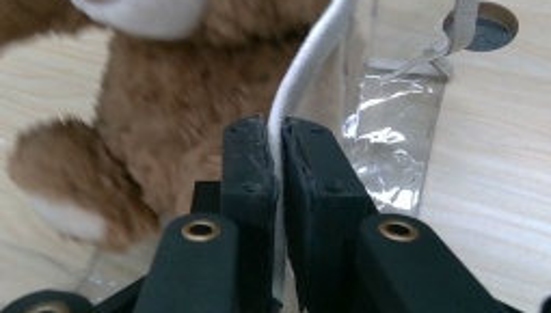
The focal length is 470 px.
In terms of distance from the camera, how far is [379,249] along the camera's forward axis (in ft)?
0.24

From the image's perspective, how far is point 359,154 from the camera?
31.6cm

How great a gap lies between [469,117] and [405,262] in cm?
27.2

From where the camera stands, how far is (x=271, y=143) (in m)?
0.12

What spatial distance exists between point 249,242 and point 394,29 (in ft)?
1.03

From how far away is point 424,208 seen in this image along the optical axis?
293 mm

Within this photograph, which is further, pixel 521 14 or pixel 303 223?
pixel 521 14

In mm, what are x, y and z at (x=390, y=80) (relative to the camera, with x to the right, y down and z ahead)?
(80, -54, 339)

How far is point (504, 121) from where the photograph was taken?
310mm

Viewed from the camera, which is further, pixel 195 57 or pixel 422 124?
pixel 422 124

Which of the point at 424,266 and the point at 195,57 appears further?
the point at 195,57

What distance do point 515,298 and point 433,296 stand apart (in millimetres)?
231

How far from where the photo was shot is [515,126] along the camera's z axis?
1.009 feet

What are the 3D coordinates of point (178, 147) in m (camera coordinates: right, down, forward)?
(-0.037, -0.003, 0.174)

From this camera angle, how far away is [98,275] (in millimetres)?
311

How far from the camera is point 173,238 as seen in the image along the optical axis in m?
0.07

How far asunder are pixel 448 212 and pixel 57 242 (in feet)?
0.86

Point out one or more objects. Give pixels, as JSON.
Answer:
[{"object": "clear plastic bag", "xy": [396, 119]}]
